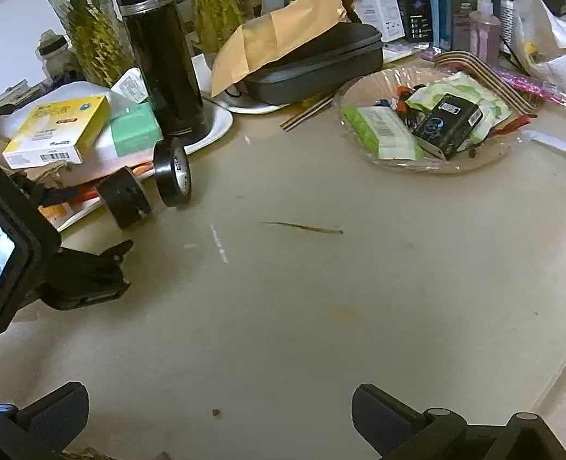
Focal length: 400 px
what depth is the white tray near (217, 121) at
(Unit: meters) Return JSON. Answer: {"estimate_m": 0.526}
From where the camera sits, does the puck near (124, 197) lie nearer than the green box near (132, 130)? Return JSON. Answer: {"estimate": true}
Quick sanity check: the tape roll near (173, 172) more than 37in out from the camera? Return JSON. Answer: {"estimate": false}
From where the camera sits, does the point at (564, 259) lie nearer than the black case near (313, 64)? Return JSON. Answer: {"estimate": true}
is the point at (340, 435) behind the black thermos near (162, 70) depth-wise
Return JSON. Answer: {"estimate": false}
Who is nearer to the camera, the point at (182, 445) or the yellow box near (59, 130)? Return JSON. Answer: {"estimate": "point at (182, 445)"}
